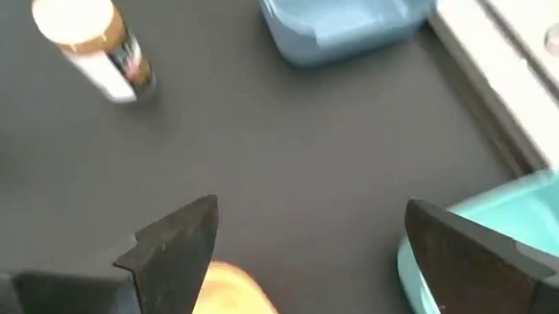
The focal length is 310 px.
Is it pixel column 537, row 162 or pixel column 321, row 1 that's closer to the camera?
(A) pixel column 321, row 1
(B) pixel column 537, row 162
(B)
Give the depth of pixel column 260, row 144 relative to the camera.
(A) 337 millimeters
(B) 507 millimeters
(A)
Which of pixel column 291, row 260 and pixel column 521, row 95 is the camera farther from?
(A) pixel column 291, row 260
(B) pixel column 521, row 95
(B)
